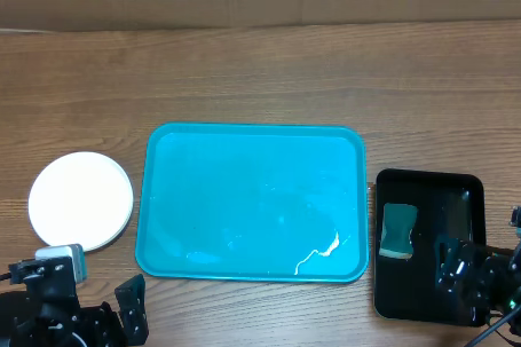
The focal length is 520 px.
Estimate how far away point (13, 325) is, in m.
0.418
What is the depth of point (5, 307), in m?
0.441
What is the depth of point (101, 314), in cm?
53.6
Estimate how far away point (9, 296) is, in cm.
45.6
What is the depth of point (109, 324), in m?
0.540
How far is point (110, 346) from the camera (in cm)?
55.4
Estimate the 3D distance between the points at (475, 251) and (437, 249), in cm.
7.4
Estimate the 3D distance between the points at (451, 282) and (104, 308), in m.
0.388
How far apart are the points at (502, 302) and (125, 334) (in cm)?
40.9
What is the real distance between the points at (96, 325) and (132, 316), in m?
0.037
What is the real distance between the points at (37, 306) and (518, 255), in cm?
56.4
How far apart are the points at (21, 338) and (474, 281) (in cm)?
46.4
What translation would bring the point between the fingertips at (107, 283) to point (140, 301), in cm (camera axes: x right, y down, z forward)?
4.8, 1.6, -3.7
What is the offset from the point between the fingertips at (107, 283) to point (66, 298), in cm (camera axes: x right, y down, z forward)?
-2.2, 0.4, -8.0
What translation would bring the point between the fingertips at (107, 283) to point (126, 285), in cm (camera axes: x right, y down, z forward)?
4.2, -0.9, -7.9
